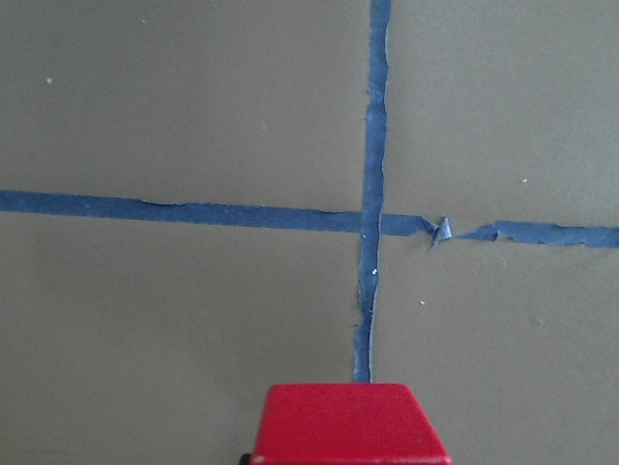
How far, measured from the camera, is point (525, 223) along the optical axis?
0.215 meters

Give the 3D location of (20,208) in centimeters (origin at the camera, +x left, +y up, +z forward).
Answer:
(13.8, 1.3, 21.4)

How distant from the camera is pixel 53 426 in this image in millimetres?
208

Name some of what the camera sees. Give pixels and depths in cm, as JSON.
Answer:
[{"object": "held block", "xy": [353, 426], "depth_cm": 11.0}]

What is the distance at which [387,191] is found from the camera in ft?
0.707

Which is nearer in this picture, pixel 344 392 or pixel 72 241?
pixel 344 392

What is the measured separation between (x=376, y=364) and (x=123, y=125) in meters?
0.166

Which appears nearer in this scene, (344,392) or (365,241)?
(344,392)

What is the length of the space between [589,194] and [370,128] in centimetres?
11.0

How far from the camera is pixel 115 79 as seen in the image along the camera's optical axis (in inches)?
8.60

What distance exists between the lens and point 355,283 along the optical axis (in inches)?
8.37

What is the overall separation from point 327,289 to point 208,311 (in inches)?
2.24

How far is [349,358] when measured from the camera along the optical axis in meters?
0.210

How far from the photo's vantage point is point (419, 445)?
0.103 meters

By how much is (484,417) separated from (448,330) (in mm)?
43

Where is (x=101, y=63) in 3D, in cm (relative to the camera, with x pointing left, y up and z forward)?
(10.2, 8.4, 21.9)

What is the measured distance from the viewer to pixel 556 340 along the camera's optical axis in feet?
0.692
